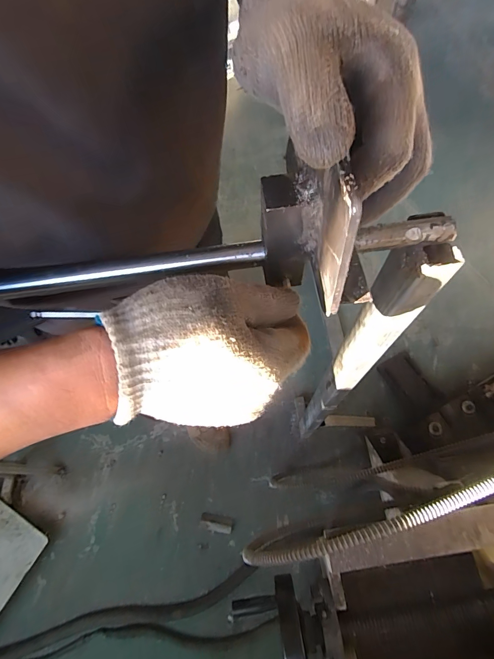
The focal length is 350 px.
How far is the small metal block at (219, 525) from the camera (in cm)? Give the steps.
Opposite edges: (200, 520), (233, 527)
True span ≈ 10.6 cm
Span in the image = √((233 − 200)² + (527 − 520)²) = 34 px
Distance = focal length × true span ÷ span in the image = 350 × 10.6 ÷ 34 = 109.1 cm
